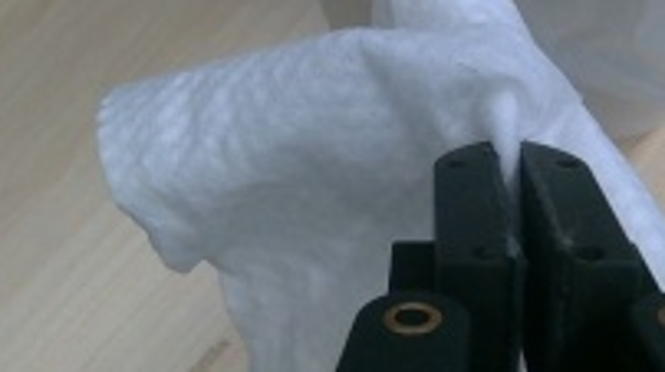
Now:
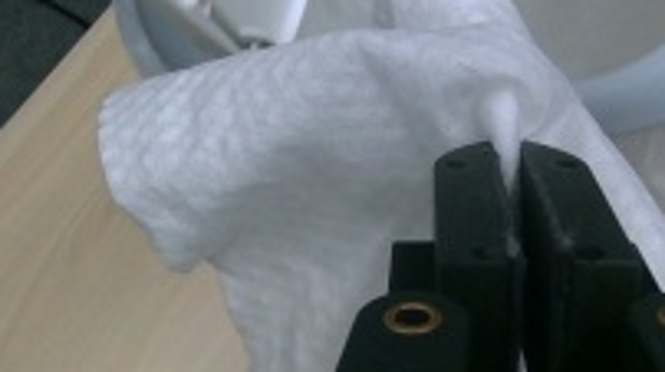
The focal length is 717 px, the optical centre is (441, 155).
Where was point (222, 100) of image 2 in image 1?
moved
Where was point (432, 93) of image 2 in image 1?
moved
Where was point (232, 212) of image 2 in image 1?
moved
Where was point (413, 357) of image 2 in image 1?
on the gripper
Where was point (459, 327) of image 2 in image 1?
on the gripper
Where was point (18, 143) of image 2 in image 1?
out of view
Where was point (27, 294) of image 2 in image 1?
out of view
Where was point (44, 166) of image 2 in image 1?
out of view
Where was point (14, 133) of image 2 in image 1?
out of view
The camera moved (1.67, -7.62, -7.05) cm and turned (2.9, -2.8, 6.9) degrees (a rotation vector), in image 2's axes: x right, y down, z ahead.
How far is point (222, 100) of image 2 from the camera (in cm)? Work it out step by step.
In image 1: it moved, so can't triangulate
Depth ≈ 13.8 cm
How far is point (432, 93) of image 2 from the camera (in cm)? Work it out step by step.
In image 1: it moved, so can't triangulate
Depth ≈ 12.8 cm
